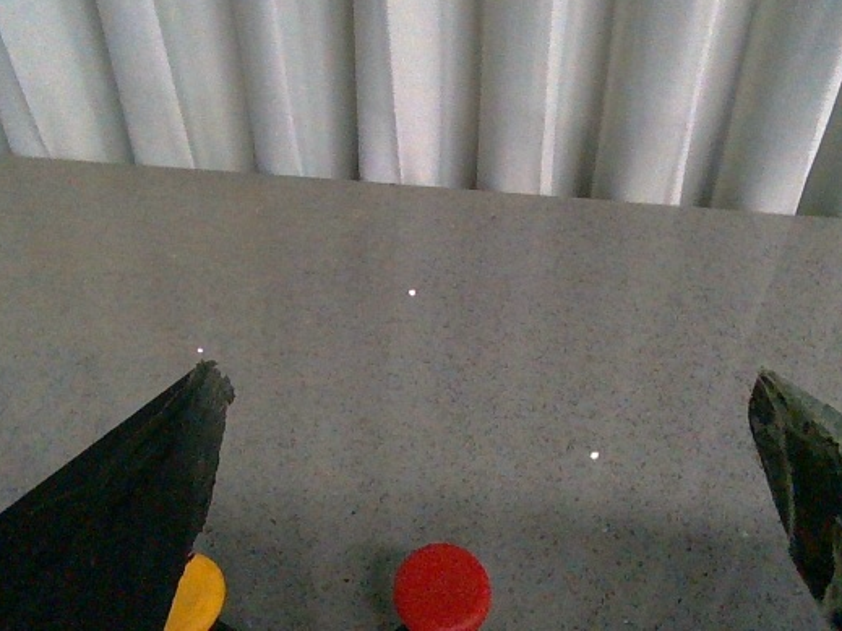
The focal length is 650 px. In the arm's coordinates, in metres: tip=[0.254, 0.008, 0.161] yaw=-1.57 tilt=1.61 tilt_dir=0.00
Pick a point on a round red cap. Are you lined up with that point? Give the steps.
Round red cap: at (443, 586)
Going straight down, the gripper lands: below the picture
Offset right in the picture ~ 0.005 m
Offset up in the picture ~ 0.079 m
Picture right, in the arm's axes = (cos(yaw), sin(yaw)) = (cos(-1.57), sin(-1.57)) = (0.001, -1.000)
Picture up, in the arm's axes = (-sin(yaw), cos(yaw)) = (1.000, 0.001)
Move = offset right * picture right + offset up * picture up = 0.005 * (0.001, -1.000) + 0.079 * (1.000, 0.001) = (0.079, -0.005) m
Target = tip + move = (0.254, 0.008) + (0.079, -0.005) = (0.333, 0.003) m
Length of the move = sqrt(0.079**2 + (-0.005)**2) = 0.079 m
Lined up (within 0.02 m)? 0.079 >= 0.02, so no
